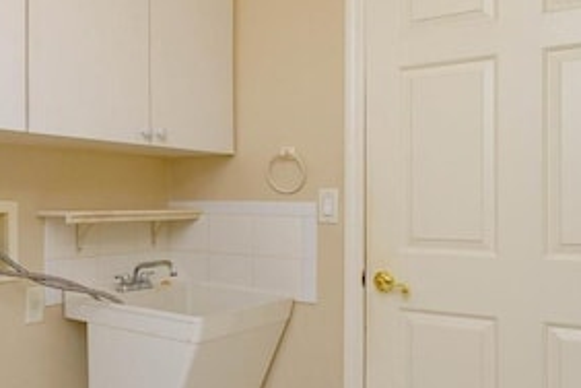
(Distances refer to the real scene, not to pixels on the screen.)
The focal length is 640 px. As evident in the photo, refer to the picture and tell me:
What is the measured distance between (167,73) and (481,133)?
0.97m

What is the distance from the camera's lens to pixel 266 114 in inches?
93.2

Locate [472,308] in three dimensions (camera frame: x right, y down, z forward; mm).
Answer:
(526, 349, 2040)

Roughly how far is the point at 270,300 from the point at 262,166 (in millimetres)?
490

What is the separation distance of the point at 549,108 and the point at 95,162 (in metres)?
1.42

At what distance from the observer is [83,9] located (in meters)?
1.73

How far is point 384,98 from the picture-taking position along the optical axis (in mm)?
2176

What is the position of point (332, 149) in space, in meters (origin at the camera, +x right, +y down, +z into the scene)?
(0.13, -0.14, 2.24)

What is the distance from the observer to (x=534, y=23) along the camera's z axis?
6.51 ft

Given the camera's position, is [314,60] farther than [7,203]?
Yes

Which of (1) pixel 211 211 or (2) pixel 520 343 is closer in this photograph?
(2) pixel 520 343

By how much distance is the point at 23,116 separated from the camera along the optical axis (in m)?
1.54

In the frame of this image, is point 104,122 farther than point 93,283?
No

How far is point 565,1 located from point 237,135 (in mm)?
1077

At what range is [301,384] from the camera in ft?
7.45

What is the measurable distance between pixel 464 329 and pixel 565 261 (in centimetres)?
34

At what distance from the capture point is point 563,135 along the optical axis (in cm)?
195

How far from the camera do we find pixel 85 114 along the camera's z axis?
1.73 meters

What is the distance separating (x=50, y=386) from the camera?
6.52 feet

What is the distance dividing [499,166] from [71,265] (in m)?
1.38

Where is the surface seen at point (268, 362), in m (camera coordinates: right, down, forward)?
(-0.09, 0.60, 2.26)
